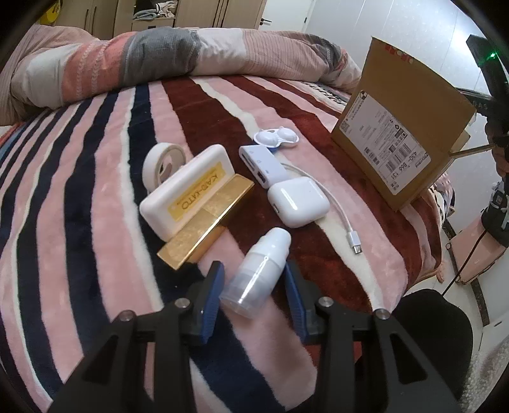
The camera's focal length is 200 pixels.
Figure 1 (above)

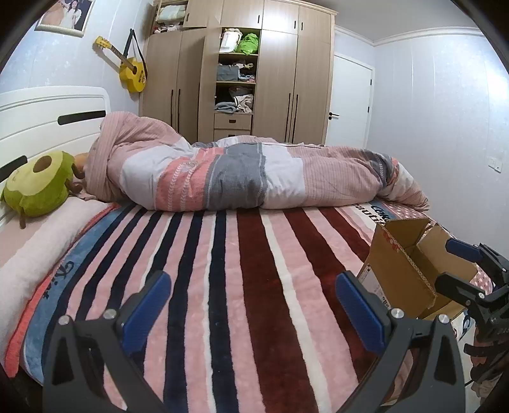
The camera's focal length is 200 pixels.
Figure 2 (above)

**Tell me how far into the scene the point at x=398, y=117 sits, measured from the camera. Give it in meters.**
1.809 m

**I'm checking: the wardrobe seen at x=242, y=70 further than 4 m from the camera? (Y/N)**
N

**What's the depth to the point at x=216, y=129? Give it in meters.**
1.965 m

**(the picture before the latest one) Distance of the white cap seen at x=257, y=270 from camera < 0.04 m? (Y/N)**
N

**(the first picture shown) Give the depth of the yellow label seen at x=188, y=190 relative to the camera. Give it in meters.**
0.130 m

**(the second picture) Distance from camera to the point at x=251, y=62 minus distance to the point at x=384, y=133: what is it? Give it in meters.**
-0.486 m

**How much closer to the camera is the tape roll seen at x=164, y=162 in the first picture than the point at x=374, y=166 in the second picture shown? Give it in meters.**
0.609 m

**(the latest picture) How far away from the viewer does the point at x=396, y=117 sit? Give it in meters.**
1.837 m

